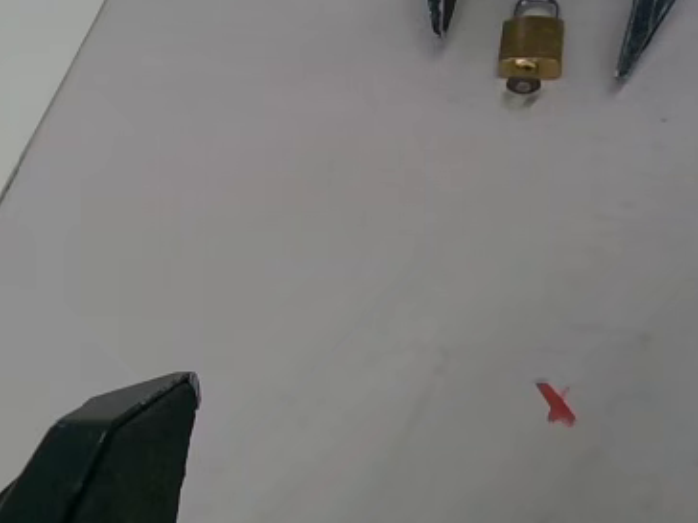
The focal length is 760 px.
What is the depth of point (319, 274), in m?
0.250
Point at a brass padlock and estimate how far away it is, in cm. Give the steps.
Pixel: (530, 52)
Edge pixels: (501, 44), (562, 44)
Size in pixels = 562 - 501 = 61 px
Real size ~ 2.2 cm
Distance = focal length * real size / size in pixels = 760 * 2.2 / 61 = 27.4 cm
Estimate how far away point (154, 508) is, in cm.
8.4
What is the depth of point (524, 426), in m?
0.216
